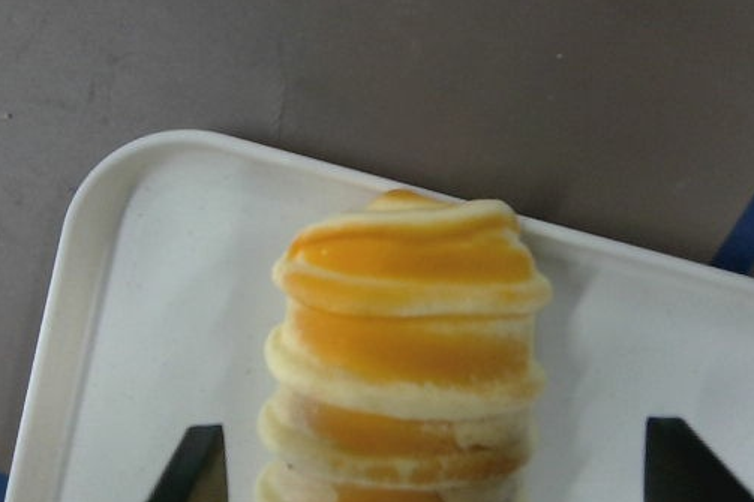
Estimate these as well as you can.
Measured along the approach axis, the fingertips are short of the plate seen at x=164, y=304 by 3 cm.
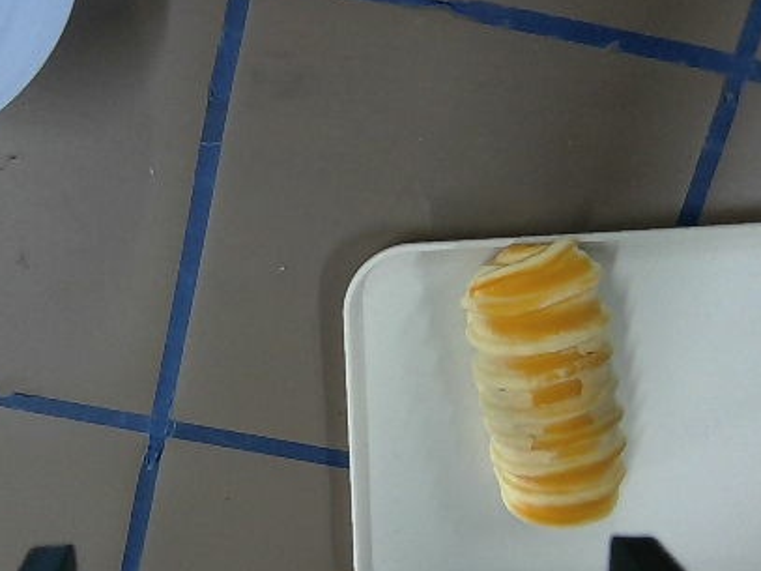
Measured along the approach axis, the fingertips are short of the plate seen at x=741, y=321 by 28 cm.
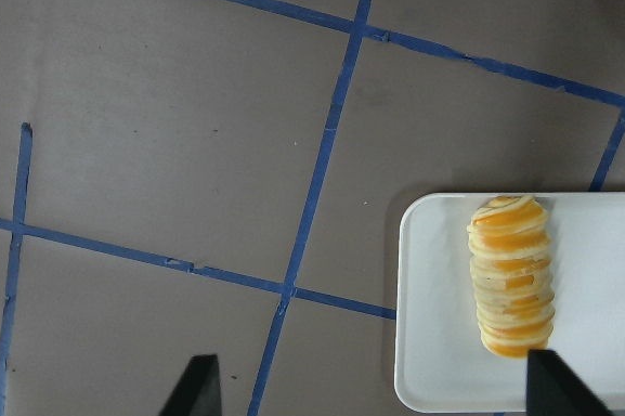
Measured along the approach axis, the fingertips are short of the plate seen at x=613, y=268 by 29 cm.
